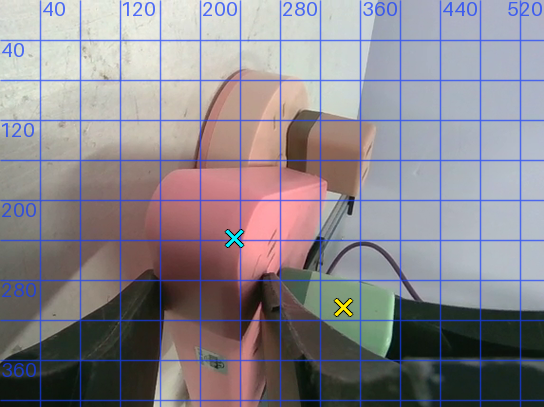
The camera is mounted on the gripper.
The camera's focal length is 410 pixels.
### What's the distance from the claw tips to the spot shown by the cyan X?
From the fingertips, the distance to the spot shown by the cyan X comes to 1.7 inches.

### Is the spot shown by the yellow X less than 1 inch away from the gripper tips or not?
no

